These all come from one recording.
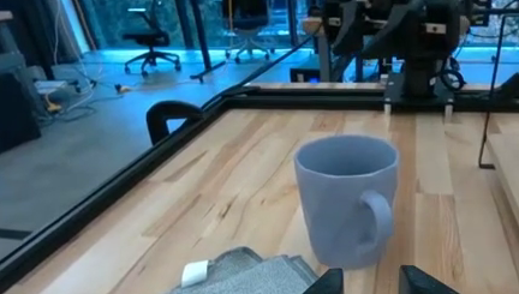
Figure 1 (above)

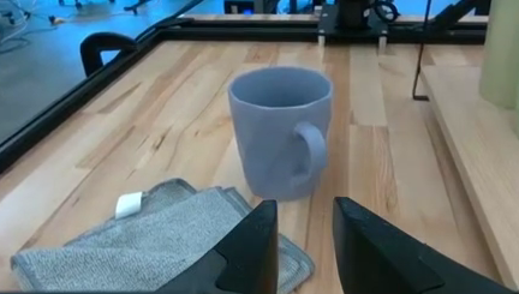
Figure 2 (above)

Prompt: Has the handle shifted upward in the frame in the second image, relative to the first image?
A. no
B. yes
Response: B

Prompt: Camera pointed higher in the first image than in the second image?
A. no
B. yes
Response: B

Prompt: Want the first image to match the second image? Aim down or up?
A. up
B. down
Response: B

